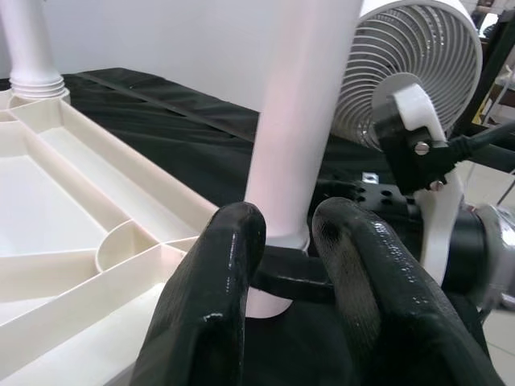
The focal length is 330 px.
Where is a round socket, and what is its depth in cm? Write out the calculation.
Pixel: (128, 245)
Edges: (97, 256), (144, 231)
Apparent span = √((144 − 97)² + (256 − 231)²) = 53 px
True span ≈ 3.1 cm
Depth = focal length × true span ÷ apparent span = 330 × 3.1 ÷ 53 = 19.3 cm
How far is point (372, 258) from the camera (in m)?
0.066
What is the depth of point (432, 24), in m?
0.411
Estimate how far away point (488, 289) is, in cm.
16.3
